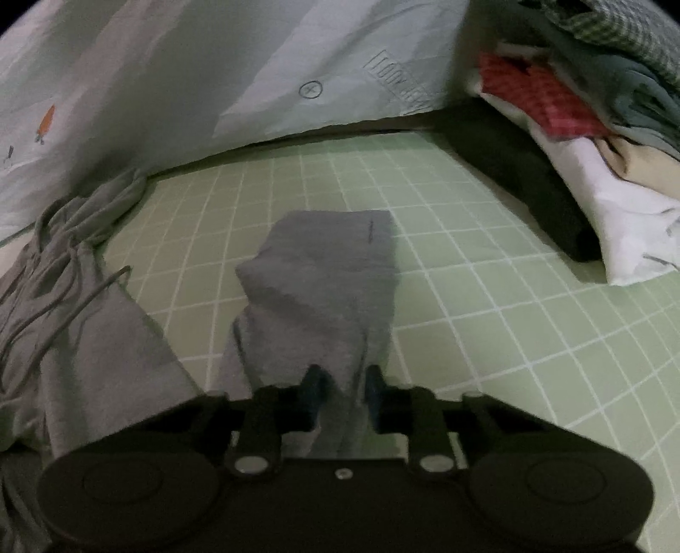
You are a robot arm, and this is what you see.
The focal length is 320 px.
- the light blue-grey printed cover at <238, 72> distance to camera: 12 inches.
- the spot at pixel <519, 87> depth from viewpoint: 9 inches.
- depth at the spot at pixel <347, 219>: 11 inches.
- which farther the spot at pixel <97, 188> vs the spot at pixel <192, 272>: The spot at pixel <97, 188>.
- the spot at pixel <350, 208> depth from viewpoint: 11 inches.
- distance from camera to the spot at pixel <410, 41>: 11 inches.
